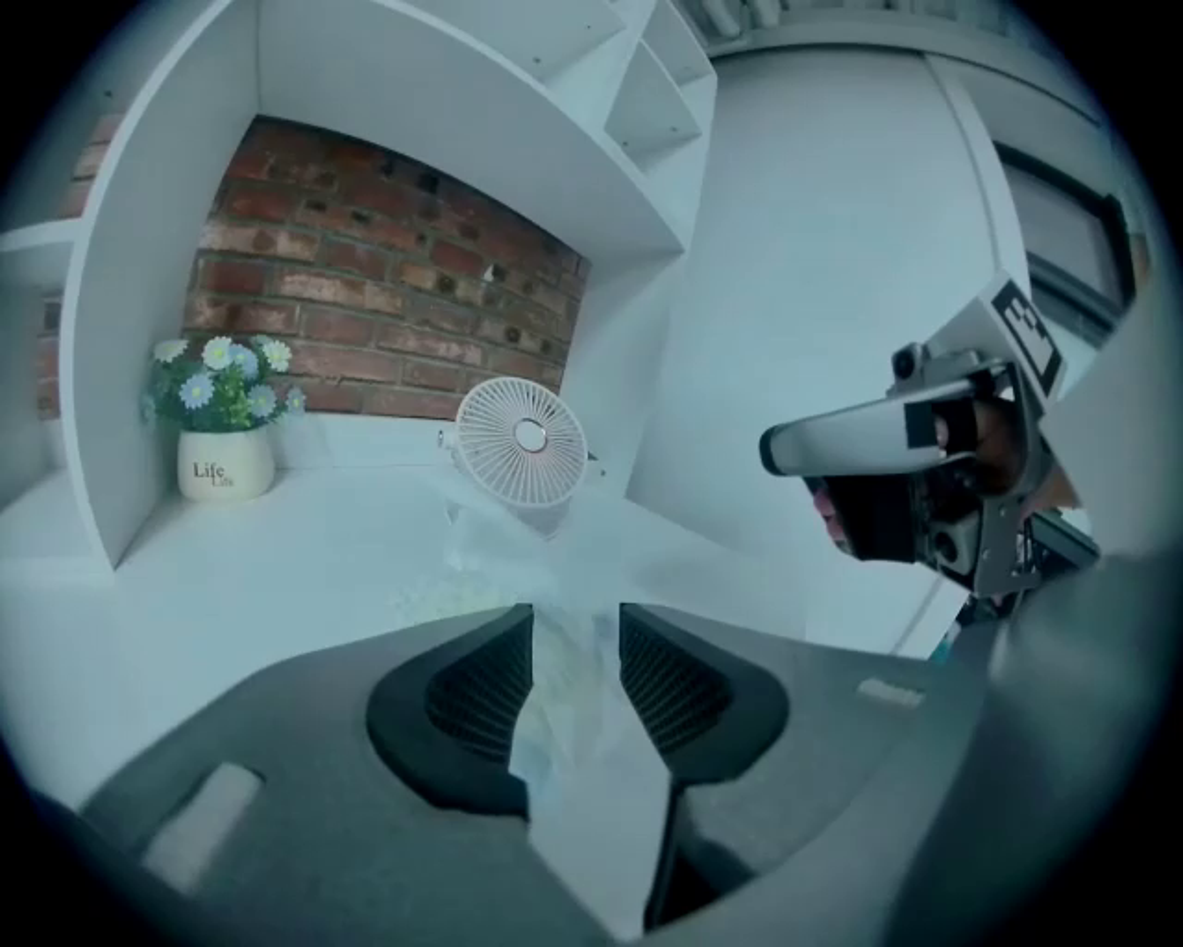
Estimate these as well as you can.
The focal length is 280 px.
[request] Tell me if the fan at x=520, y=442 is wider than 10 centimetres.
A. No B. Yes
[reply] B
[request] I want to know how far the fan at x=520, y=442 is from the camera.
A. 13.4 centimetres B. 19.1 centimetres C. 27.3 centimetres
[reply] C
